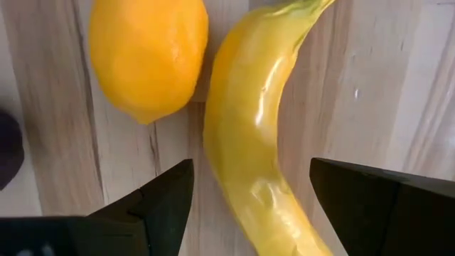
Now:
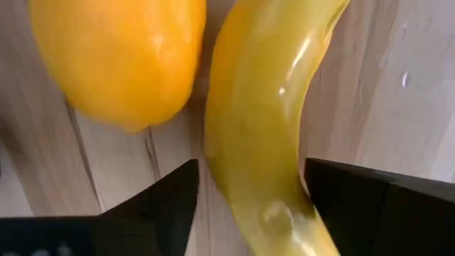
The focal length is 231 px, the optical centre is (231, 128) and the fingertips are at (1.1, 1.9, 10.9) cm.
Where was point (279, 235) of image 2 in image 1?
[264, 206]
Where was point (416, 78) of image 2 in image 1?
[365, 92]
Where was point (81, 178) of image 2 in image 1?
[90, 170]
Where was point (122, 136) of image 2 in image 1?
[131, 131]
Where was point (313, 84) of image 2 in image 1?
[288, 95]
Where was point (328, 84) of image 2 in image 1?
[299, 95]
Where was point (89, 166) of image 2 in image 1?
[99, 160]
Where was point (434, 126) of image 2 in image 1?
[382, 129]
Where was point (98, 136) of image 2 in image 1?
[110, 131]
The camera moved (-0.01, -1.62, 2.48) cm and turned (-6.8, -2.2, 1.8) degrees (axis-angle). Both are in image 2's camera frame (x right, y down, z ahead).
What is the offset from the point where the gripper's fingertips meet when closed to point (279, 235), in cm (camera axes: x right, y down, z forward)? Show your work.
Match in image 1: (264, 206)
Lens distortion: small
With the camera's turn undone = (264, 206) rotated by (6.8, 2.2, -1.8) degrees = (274, 176)
Parallax in y = 176 − 235 = -59 px
Pixels from centre = 176 − 128 = 48 px
Depth = (focal length × move down − pixels from centre × move ahead) ÷ parallax = (231 × (-1.62) − 48 × 2.48) ÷ (-59) = (-374.22 − 119.04) ÷ (-59) = -493.26 ÷ (-59) = 8.4 cm
Right of the camera = (x − centre x) × depth ÷ focal length = (279 − 231) × 8.4 ÷ 231 = 1.7 cm
Down from the camera = (y − centre y) × depth ÷ focal length = (235 − 128) × 8.4 ÷ 231 = 3.9 cm
From the fingertips = (right, down, depth) − fingertips = (1.7, 3.9, 8.4) − (1.1, 1.9, 10.9) = (0.6, 2.0, -2.5) cm
Between the fingers? maybe
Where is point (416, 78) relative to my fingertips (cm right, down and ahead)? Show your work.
Match in image 1: (365, 92)
Lens distortion: small
With the camera's turn undone = (365, 92) rotated by (6.8, 2.2, -1.8) degrees = (379, 57)
Parallax in x = 379 − 416 = -37 px
Pixels from centre = 379 − 231 = 148 px
Depth = (focal length × move right − pixels from centre × move ahead) ÷ parallax = (231 × (-0.01) − 148 × 2.48) ÷ (-37) = (-2.31 − 367.04) ÷ (-37) = -369.35 ÷ (-37) = 10.0 cm
Right of the camera = (x − centre x) × depth ÷ focal length = (416 − 231) × 10.0 ÷ 231 = 8.0 cm
Down from the camera = (y − centre y) × depth ÷ focal length = (78 − 128) × 10.0 ÷ 231 = -2.2 cm
From the fingertips = (right, down, depth) − fingertips = (8.0, -2.2, 10.0) − (1.1, 1.9, 10.9) = (6.9, -4.1, -0.9) cm
Between the fingers? no
